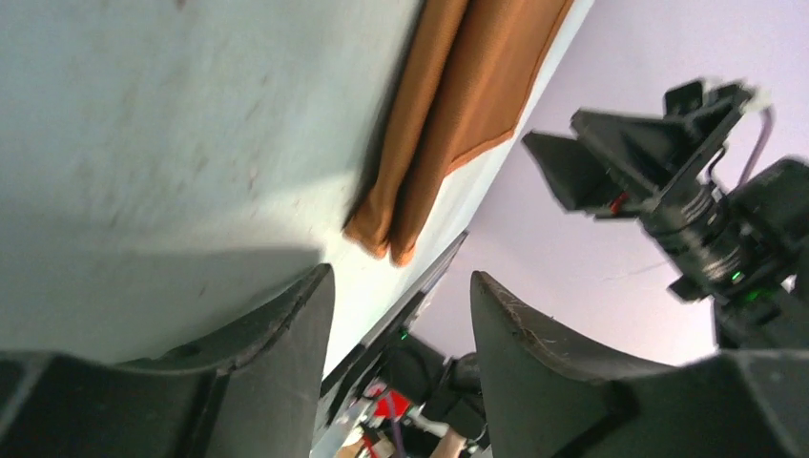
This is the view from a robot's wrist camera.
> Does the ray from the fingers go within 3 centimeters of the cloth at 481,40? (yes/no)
no
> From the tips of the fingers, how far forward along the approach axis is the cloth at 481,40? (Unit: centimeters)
3.2 centimeters
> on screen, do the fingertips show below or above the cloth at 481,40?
below
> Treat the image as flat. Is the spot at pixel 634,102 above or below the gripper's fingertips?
above
